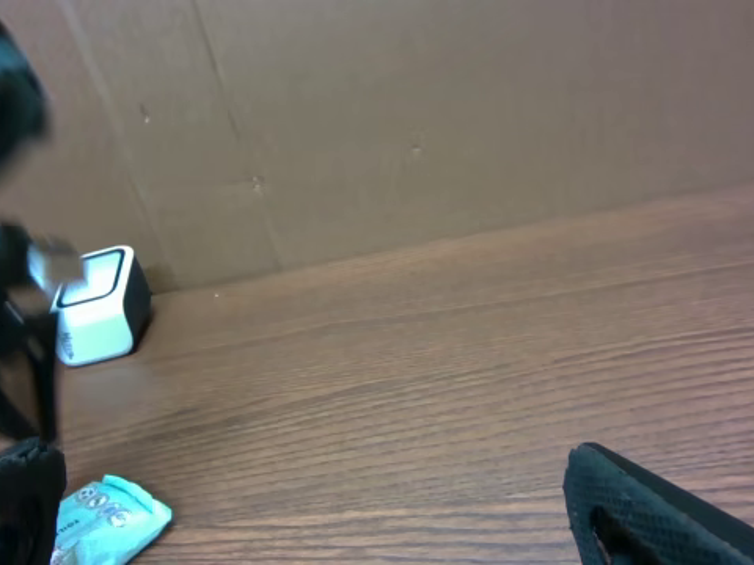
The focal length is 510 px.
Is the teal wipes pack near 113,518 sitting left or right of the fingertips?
left
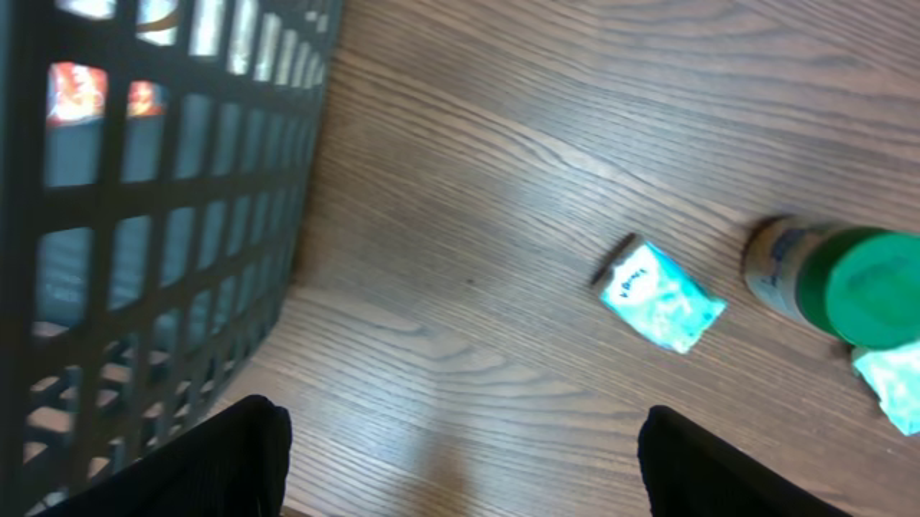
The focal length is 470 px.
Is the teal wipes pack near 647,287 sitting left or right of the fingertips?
right
